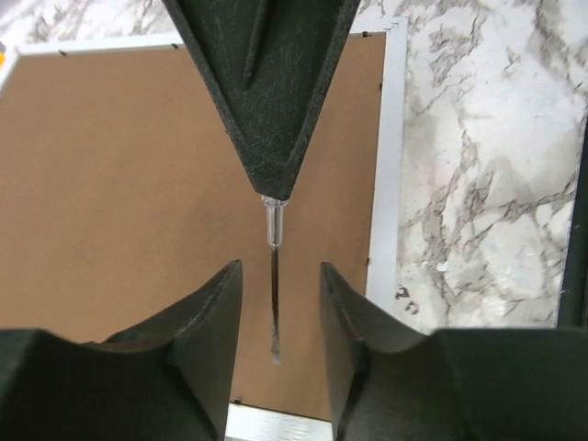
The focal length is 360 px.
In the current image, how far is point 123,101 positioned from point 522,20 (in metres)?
0.38

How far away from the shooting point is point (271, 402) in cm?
21.8

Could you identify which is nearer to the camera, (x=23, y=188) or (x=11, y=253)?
(x=11, y=253)

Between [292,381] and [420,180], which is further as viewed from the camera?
[420,180]

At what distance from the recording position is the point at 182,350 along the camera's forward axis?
7.2 cm

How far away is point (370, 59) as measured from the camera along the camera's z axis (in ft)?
1.02

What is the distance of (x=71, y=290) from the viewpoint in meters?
0.28

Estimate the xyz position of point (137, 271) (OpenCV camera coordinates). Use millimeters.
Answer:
(-122, 36, 274)

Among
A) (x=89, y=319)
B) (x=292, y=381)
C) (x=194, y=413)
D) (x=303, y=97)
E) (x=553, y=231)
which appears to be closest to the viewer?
(x=194, y=413)

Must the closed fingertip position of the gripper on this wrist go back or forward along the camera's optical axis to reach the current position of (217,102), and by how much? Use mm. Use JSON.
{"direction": "back", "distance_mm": 40}

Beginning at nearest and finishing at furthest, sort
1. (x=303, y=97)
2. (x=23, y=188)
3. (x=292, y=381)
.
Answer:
(x=303, y=97)
(x=292, y=381)
(x=23, y=188)

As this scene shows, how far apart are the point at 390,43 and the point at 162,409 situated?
32.8cm

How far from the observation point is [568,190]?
25.5 centimetres

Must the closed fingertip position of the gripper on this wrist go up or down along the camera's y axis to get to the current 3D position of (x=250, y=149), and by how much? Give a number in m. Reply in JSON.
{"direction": "up", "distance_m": 0.043}

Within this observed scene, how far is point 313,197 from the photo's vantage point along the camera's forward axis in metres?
0.27

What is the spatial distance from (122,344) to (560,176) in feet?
0.99

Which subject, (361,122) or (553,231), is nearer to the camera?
(553,231)

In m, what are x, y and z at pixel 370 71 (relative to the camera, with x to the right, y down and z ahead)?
(0.063, -0.131, 0.306)

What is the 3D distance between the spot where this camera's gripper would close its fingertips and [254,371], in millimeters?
110

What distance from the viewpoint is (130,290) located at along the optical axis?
0.27 m

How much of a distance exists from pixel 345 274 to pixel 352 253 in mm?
15

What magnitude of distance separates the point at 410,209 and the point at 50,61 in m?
0.42

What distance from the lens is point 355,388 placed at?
65 millimetres

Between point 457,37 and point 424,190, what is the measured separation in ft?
0.53

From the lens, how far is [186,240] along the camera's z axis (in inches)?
10.88

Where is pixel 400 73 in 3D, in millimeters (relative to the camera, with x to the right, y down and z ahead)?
(85, -126, 296)

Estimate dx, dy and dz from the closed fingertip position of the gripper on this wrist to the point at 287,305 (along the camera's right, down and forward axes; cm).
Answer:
(0.0, 3.5, 9.2)
